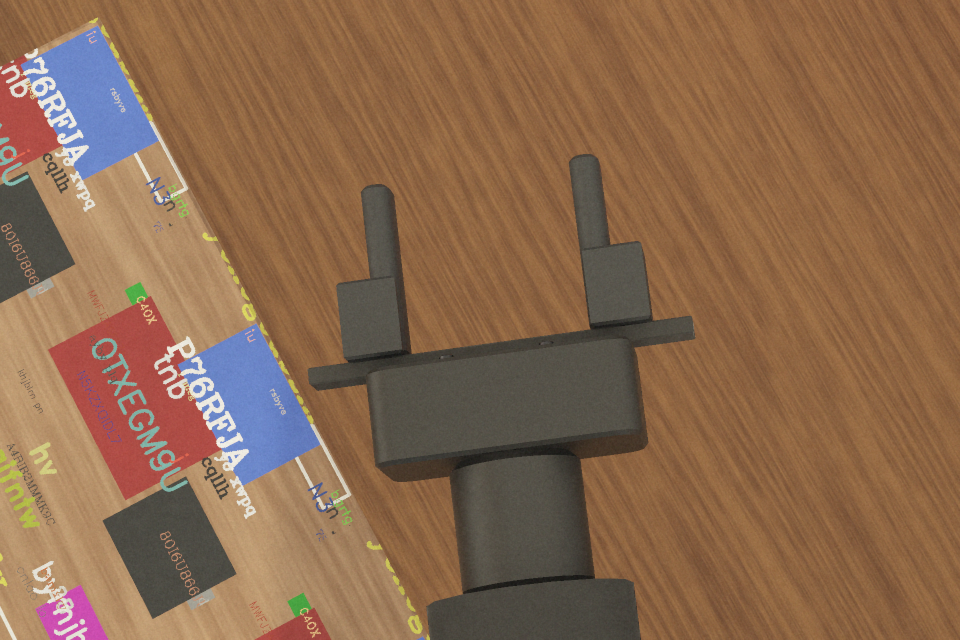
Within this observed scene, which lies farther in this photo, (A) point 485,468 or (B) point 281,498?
(B) point 281,498

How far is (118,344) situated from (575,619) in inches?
15.12

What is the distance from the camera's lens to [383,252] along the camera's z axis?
0.848m

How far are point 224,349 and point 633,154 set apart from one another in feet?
3.227

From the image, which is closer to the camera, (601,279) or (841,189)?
(601,279)

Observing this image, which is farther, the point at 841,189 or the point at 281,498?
the point at 841,189

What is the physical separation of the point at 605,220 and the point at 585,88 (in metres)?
1.234

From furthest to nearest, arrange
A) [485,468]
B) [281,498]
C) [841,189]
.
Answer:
1. [841,189]
2. [281,498]
3. [485,468]

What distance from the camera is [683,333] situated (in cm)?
83.3

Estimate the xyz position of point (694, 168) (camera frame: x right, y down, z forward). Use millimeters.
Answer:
(179, -126, 2053)

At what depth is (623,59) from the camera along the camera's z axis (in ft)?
6.796

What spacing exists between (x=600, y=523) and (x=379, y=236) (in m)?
1.170

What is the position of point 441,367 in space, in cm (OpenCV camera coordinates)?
(-1.3, 1.6, 82.4)

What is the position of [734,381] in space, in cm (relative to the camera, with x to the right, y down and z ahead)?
(20.8, 5.0, 201.8)

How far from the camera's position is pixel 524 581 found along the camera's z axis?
2.650 feet

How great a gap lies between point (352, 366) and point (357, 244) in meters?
1.200

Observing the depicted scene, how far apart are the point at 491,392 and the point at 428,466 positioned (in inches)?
1.40

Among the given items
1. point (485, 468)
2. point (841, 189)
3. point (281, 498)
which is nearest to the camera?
point (485, 468)

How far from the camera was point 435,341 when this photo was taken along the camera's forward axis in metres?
2.025

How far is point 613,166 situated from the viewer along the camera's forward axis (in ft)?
6.736

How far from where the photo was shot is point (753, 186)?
2050 millimetres

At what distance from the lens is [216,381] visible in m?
1.112

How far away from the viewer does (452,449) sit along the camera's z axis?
81.8cm
